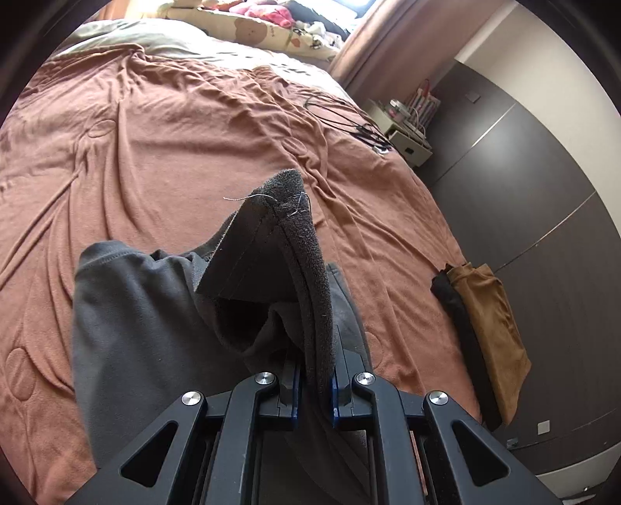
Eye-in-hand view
Distance from camera: which is greater, the spot at pixel x=249, y=453 or the spot at pixel x=427, y=151?
spot at pixel x=427, y=151
how far behind the spot at pixel x=163, y=333, depth-wise, is the spot at pixel x=483, y=147? [cm] Number only.
89.5
For the log: distance between the spot at pixel x=163, y=333 and the spot at pixel x=427, y=151? [cm] Number only.
165.3
What's the distance to the spot at pixel x=465, y=325 from the camera position? [cm] Number only.
33.5
Find the real distance, not the image one, between the spot at pixel x=390, y=227 and the spot at pixel x=483, y=147. [cm] Number only.
129.6
